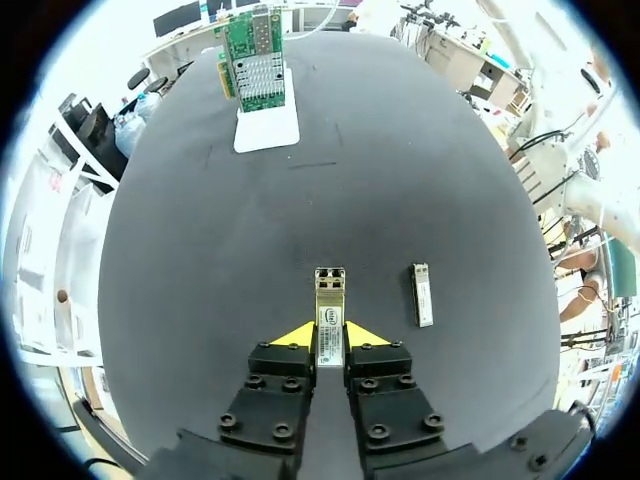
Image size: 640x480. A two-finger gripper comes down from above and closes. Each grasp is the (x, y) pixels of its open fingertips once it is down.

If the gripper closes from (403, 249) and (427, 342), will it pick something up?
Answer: Yes

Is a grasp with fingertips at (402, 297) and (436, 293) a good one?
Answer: Yes

